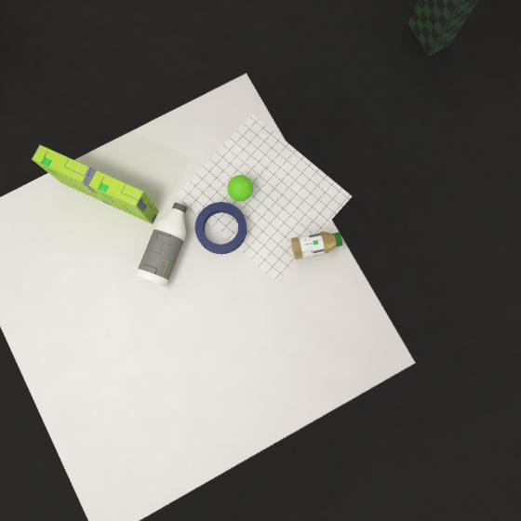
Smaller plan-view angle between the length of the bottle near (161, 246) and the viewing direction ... 21 deg
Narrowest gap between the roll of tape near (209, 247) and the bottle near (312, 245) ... 9.7 cm
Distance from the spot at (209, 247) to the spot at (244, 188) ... 14.5 cm
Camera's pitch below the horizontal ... 81 deg
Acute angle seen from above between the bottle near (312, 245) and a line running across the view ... 12 deg
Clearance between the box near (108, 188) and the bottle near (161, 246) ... 1.8 cm
